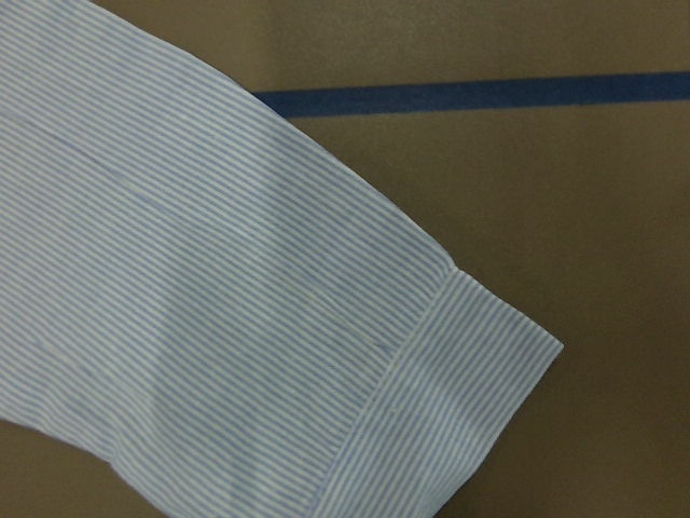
Input: Let me know the depth of pixel column 422, row 282.
Options: 0.081 meters | 0.168 meters
Output: 0.168 meters
Input: Let me know the depth of pixel column 436, row 157.
Options: 0.033 meters | 0.175 meters | 0.058 meters | 0.100 meters
Output: 0.175 meters
Input: How far from the camera would you say pixel column 140, row 337 is?
Options: 0.174 meters | 0.323 meters
Output: 0.174 meters
Input: What's the depth to pixel column 16, row 123?
Options: 0.188 meters | 0.860 meters | 0.402 meters
Output: 0.188 meters
